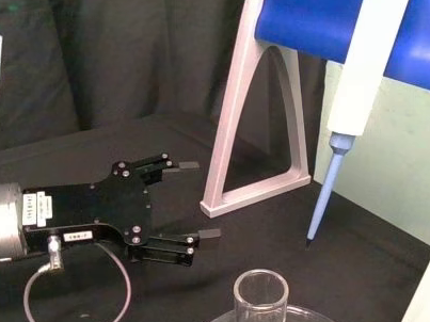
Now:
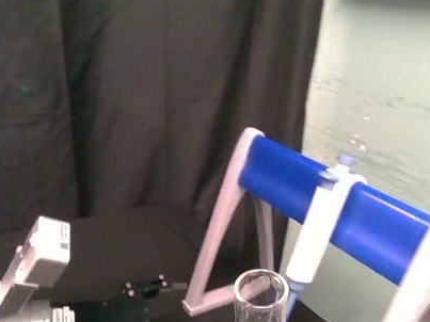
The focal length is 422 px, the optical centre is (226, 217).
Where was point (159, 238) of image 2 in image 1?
[171, 144]
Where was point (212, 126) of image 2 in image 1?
[222, 9]
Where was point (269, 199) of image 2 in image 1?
[297, 45]
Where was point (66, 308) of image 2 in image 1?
[41, 193]
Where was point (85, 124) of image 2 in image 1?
[70, 12]
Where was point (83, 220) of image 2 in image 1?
[81, 133]
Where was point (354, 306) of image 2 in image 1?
[402, 213]
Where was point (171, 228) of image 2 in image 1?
[184, 134]
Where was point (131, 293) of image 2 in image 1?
[126, 174]
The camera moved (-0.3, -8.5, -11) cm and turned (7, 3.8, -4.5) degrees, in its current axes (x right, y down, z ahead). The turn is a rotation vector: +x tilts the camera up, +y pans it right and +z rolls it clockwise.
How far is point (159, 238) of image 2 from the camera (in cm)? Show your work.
Match in image 1: (171, 144)
Lens distortion: small
With the camera's turn undone = (171, 144) rotated by (-7, -3.8, 4.5) degrees = (147, 191)
Disparity in y = 191 − 238 = -47 px
Pixels from centre = 191 − 217 = -26 px
Depth = (focal length × move down − pixels from centre × move ahead) / disparity = (422 × (-8.5) − (-26) × (-11)) / (-47) = (-3587 − 286) / (-47) = -3873 / (-47) = 82.4 cm
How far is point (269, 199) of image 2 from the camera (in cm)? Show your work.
Match in image 1: (297, 45)
Lens distortion: small
With the camera's turn undone = (297, 45) rotated by (-7, -3.8, 4.5) degrees = (277, 108)
Disparity in y = 108 − 199 = -91 px
Pixels from centre = 108 − 217 = -109 px
Depth = (focal length × move down − pixels from centre × move ahead) / disparity = (422 × (-8.5) − (-109) × (-11)) / (-91) = (-3587 − 1199) / (-91) = -4786 / (-91) = 52.6 cm
